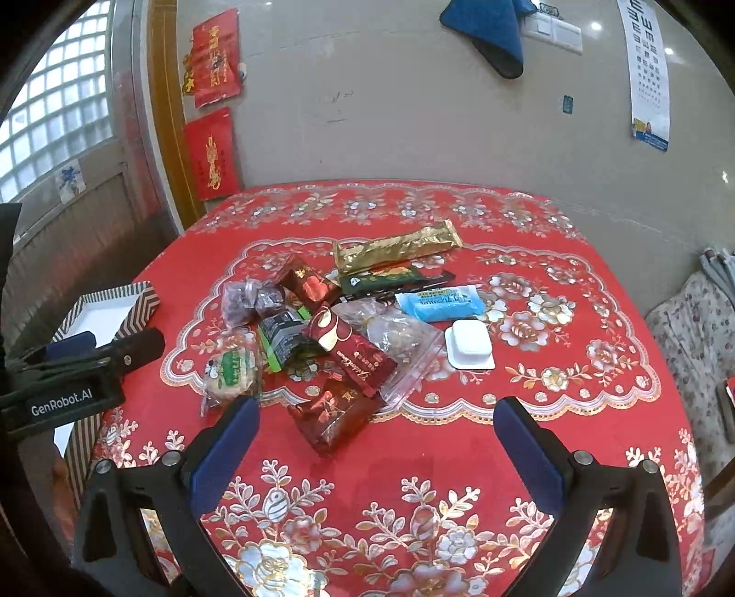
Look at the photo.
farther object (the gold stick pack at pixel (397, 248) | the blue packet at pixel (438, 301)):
gold stick pack
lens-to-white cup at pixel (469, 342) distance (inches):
9.5
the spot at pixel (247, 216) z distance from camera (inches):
20.4
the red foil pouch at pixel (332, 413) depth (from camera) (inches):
7.0
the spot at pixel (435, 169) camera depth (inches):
23.9
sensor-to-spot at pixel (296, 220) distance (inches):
18.6
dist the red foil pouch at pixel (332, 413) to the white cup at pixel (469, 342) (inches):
5.3
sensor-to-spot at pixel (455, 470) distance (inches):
6.9
